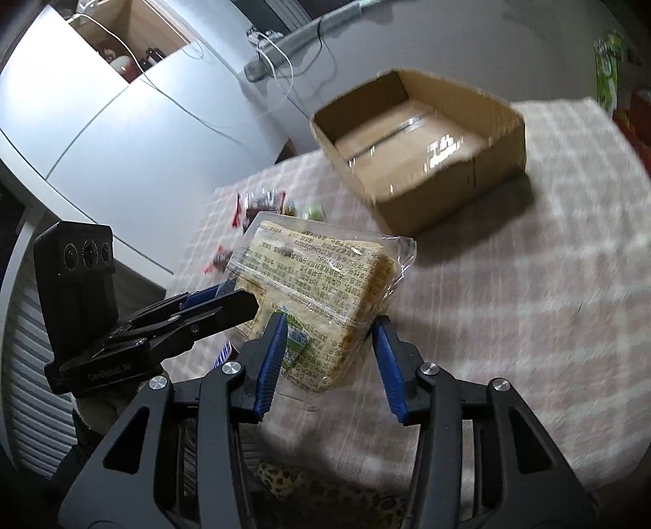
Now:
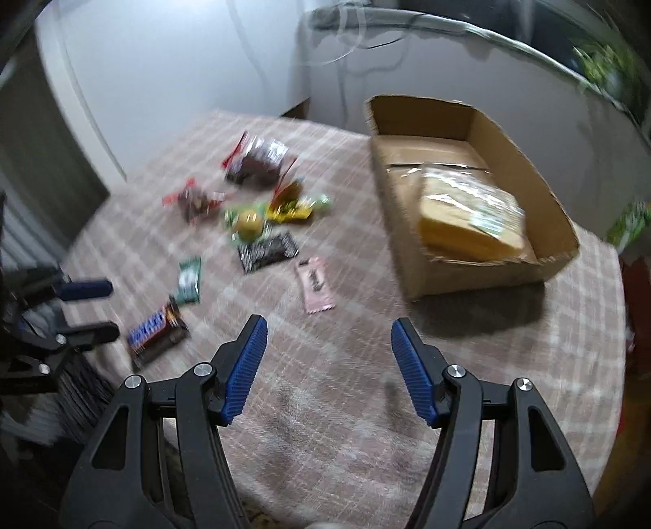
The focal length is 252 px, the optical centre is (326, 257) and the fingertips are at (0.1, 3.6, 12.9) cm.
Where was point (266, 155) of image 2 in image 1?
[260, 202]
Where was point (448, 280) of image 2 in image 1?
[408, 215]
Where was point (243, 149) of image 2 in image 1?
[243, 207]
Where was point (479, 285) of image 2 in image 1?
[443, 205]
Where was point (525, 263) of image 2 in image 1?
[458, 161]
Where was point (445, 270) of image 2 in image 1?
[394, 208]
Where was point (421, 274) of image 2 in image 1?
[384, 222]
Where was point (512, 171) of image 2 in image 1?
[446, 97]
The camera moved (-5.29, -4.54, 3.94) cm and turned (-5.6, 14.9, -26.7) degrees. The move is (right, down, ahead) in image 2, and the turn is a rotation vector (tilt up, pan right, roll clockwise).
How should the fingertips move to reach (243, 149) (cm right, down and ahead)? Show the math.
In image 1: (243, 207)
Lens distortion: too large to triangulate
Depth ~ 24.6 cm
Right of the camera ~ -9.1 cm
Down from the camera ~ -11.7 cm
From the fingertips = (right, down, depth) - fingertips = (-9.1, -11.7, 24.6) - (0.1, 3.6, 12.9) = (-9.2, -15.3, 11.7) cm
Is that point where the fingertips would close? no
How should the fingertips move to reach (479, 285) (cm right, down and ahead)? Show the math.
In image 1: (443, 205)
Lens distortion: too large to triangulate
Depth ~ 16.1 cm
Right of the camera ~ 11.3 cm
Down from the camera ~ 2.1 cm
From the fingertips = (right, down, depth) - fingertips = (11.3, 2.1, 16.1) - (0.1, 3.6, 12.9) = (11.2, -1.5, 3.2) cm
Is that point where the fingertips would close? no
